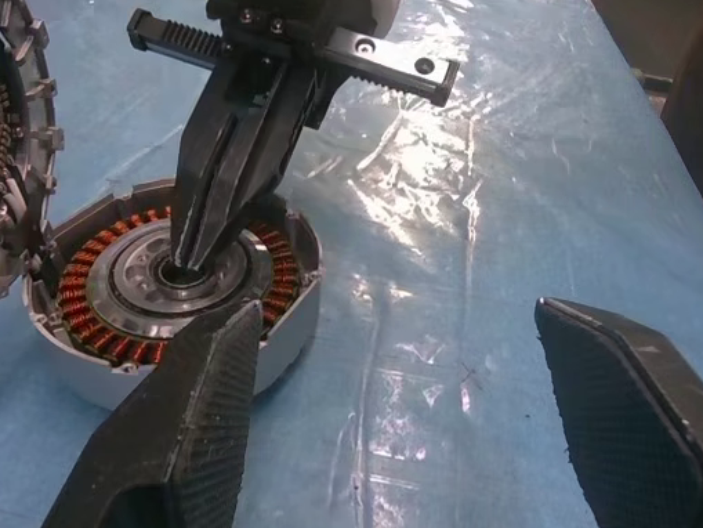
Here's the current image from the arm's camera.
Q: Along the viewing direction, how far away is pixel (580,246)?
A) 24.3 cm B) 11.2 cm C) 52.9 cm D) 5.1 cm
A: A
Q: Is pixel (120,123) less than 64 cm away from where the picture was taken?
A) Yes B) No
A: A
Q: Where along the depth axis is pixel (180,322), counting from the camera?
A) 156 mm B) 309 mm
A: A
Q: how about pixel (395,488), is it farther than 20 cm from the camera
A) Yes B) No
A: B
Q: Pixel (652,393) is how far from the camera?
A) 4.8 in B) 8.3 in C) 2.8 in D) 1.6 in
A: C
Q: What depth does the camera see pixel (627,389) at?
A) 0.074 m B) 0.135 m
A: A
